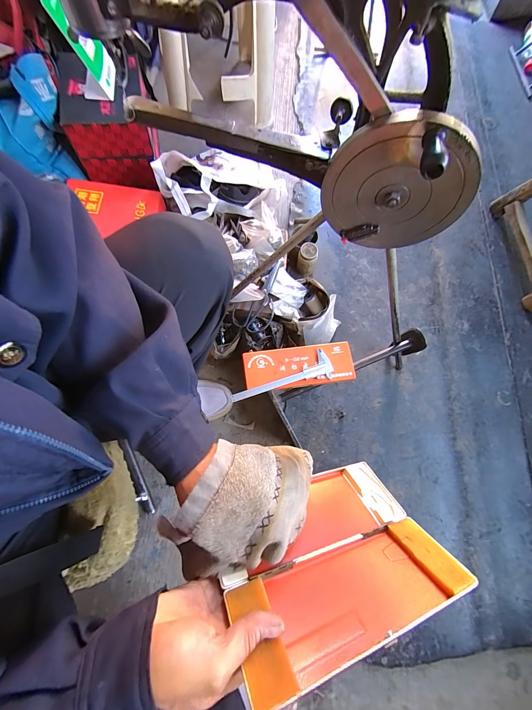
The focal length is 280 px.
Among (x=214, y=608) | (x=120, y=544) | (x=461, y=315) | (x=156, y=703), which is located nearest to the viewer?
(x=156, y=703)

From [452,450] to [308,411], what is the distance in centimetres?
37.2

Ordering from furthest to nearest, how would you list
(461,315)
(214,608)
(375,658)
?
1. (461,315)
2. (375,658)
3. (214,608)

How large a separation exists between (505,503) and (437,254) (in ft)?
2.192

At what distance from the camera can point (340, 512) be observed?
1.203 feet

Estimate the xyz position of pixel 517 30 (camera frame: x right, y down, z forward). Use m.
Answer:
(0.925, -1.196, 1.049)

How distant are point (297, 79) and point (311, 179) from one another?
1.035 metres

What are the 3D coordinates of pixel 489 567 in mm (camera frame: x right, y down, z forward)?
(510, 484, 650)

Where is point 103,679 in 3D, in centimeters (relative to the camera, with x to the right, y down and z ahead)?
(-11.1, 22.2, 19.4)

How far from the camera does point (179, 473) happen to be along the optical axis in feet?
0.903

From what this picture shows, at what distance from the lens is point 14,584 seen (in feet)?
0.888

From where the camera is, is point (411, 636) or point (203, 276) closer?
point (203, 276)

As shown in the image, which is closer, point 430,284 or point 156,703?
point 156,703

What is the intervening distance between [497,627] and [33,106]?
1465mm

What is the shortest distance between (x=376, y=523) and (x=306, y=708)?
21.73 inches

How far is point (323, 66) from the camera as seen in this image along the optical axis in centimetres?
94.2

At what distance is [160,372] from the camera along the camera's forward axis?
271 mm

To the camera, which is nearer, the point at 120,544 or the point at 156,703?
the point at 156,703

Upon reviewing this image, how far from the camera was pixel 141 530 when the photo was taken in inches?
24.35

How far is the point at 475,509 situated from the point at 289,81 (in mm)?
1444

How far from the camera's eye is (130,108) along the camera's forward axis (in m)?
0.351

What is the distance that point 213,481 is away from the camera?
27.2 centimetres

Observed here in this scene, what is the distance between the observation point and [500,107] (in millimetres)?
969
